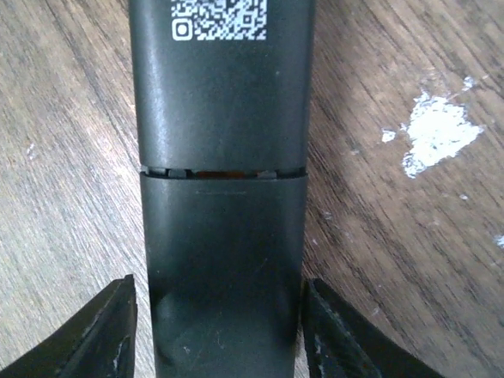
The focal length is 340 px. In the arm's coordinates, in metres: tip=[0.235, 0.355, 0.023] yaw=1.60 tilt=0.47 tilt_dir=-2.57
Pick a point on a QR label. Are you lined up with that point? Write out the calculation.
QR label: at (216, 6)
Spot straight below the gripper: (233, 299)
Error right in the image ≈ 0.004 m
Error up in the image ≈ 0.069 m
Image right, in the arm's axes = (cos(yaw), sin(yaw)) = (cos(1.60), sin(1.60)) = (-0.029, 1.000)
Image up, in the arm's axes = (-sin(yaw), cos(yaw)) = (-1.000, -0.029)
Move = error right × image right + error up × image up = 0.004 × (-0.029, 1.000) + 0.069 × (-1.000, -0.029) = (-0.069, 0.002) m
Target = tip + move = (0.235, 0.355) + (-0.069, 0.002) = (0.166, 0.357) m
Distance to move = √((-0.069)² + 0.002²) = 0.069 m
Lined up (within 0.02 m)? 0.069 ≥ 0.02, so no
